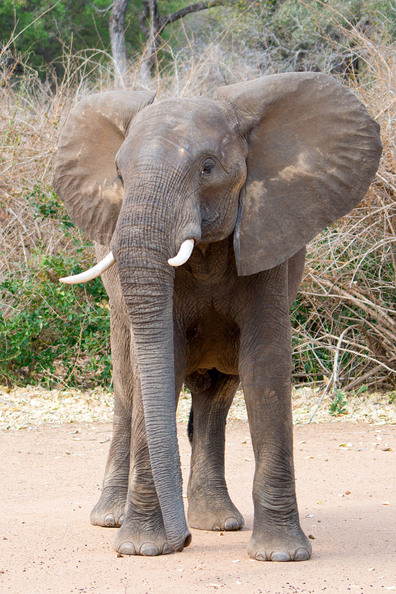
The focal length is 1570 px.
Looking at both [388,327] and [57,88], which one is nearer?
[388,327]

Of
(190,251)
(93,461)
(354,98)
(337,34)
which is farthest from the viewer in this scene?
(337,34)

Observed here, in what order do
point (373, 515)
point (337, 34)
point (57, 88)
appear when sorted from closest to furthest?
point (373, 515)
point (57, 88)
point (337, 34)

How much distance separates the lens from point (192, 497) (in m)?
10.2

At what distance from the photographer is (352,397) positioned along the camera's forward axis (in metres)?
18.5

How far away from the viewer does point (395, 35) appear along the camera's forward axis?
28.5m

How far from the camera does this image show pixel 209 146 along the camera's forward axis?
7371 millimetres

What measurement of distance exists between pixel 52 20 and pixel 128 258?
42.7 metres

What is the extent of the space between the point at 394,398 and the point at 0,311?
558cm

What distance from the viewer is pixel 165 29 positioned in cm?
5194

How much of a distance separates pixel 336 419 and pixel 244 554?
8.56 metres

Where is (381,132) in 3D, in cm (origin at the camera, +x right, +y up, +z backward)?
(195, 174, -1667)

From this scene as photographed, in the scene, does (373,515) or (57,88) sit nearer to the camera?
(373,515)

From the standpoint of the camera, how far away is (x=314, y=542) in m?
9.02

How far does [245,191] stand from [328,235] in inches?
362

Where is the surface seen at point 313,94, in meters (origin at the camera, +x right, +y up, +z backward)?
(0.60, 1.06, -8.22)

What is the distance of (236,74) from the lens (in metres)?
27.7

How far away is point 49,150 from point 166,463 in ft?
50.8

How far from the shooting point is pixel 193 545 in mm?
8937

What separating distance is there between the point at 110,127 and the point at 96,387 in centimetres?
1205

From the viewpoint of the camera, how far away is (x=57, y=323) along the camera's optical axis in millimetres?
20344

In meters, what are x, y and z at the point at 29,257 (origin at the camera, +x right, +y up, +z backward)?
(-2.31, 0.55, -21.50)

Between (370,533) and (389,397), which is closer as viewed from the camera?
(370,533)
